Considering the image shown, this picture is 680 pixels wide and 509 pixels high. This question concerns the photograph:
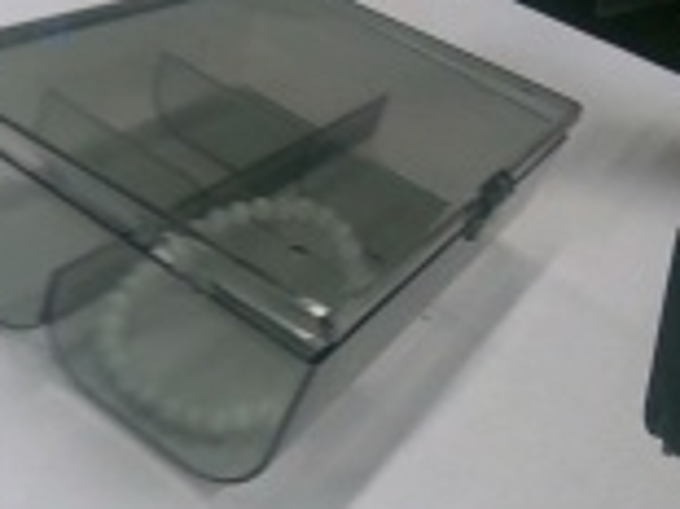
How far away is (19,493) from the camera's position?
184mm

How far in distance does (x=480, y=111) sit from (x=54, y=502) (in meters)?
0.207

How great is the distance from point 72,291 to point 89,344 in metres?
0.013

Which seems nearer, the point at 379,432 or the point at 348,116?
the point at 379,432

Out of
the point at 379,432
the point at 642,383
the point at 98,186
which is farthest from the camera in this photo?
the point at 642,383

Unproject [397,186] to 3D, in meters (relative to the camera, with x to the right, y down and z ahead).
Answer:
(0.018, -0.024, 0.342)

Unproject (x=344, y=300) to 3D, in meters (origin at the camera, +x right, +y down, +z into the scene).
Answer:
(0.000, 0.009, 0.195)

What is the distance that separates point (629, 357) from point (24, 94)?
20.1cm

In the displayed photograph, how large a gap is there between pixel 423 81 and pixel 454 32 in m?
0.203

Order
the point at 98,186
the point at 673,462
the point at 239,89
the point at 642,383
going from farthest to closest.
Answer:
the point at 239,89 > the point at 642,383 > the point at 673,462 > the point at 98,186

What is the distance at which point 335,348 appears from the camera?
0.620 feet

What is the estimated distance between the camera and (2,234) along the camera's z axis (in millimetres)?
206

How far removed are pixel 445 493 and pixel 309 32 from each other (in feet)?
0.613

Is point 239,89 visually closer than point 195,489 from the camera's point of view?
No

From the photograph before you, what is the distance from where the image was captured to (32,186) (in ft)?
0.643

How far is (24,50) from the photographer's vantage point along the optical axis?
24.7cm

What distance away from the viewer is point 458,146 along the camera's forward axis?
1.122 ft

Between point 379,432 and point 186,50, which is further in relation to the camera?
point 186,50

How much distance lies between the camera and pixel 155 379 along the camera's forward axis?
7.97 inches

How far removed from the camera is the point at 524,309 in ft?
1.042

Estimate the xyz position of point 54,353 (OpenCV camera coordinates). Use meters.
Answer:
(-0.068, 0.024, 0.220)

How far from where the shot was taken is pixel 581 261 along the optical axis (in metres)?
0.361

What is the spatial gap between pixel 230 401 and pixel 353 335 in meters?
0.028
